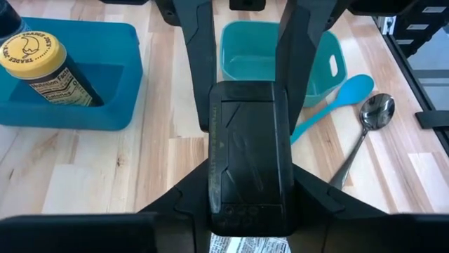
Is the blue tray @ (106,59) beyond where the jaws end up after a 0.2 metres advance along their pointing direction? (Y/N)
Y

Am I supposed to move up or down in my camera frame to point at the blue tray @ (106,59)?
up

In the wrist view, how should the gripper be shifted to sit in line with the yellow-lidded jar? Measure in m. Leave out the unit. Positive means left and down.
(0.175, -0.044)

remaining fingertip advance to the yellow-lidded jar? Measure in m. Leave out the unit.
0.106

